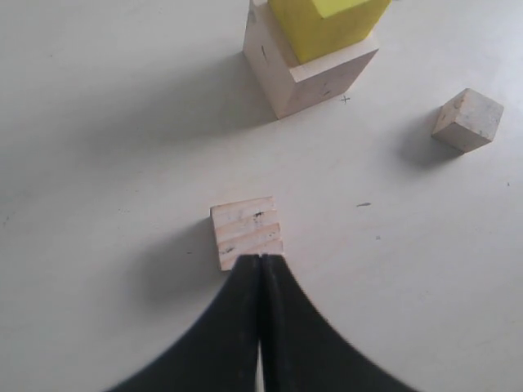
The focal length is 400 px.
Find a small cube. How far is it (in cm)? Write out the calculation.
Location: (469, 118)
Endpoints: (442, 108), (495, 134)
Size in the image = √((495 − 442)² + (134 − 108)²) = 59 px
True size ≈ 5.4 cm
Depth = focal length × true size ÷ size in the image = 400 × 5.4 ÷ 59 = 36.6 cm
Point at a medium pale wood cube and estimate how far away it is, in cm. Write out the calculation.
Location: (246, 224)
Endpoints: (216, 239), (279, 227)
Size in the image = √((279 − 216)² + (239 − 227)²) = 64 px
True size ≈ 4.9 cm
Depth = focal length × true size ÷ size in the image = 400 × 4.9 ÷ 64 = 30.6 cm
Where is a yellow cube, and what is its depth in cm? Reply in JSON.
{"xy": [319, 28], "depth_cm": 26.9}
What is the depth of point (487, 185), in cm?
39.3
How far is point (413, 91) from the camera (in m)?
0.408
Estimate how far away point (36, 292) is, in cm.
32.0
